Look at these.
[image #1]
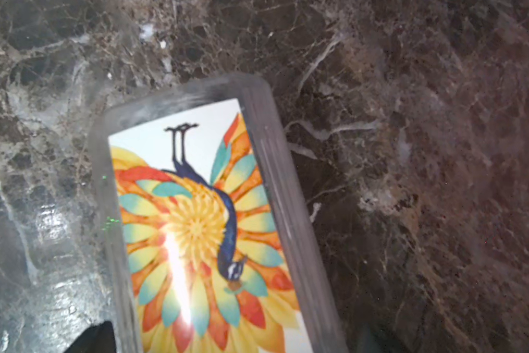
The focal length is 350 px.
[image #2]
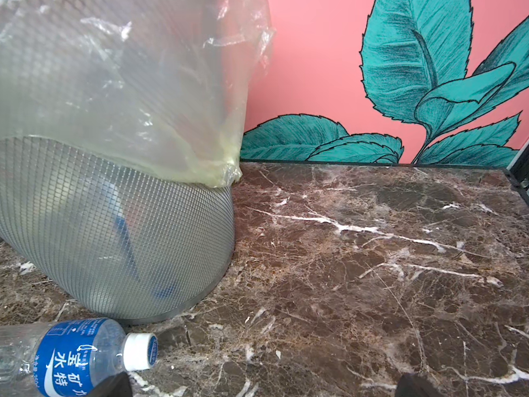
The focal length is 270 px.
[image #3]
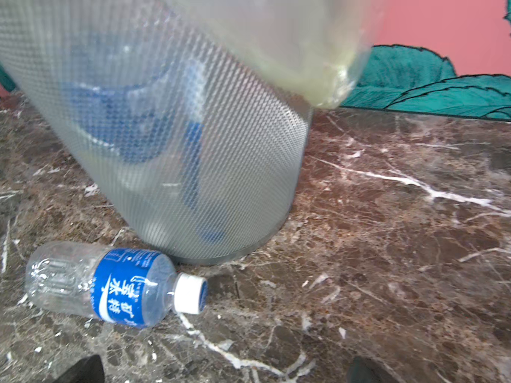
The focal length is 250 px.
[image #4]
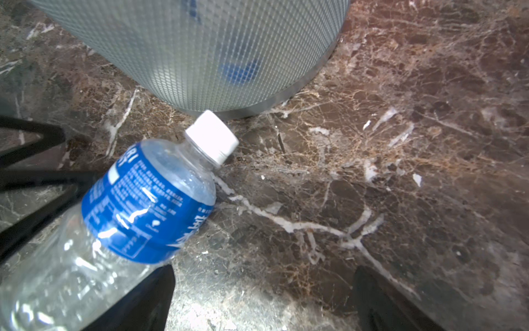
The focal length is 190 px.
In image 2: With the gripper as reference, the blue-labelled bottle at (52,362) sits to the left.
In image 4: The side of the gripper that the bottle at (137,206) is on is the left.
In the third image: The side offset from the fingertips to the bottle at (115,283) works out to 85 mm to the left.
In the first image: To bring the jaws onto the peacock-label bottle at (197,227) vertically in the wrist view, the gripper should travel 19 mm up.
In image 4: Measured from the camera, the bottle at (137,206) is 94 mm away.
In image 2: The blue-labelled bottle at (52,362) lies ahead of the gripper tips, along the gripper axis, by 99 mm.
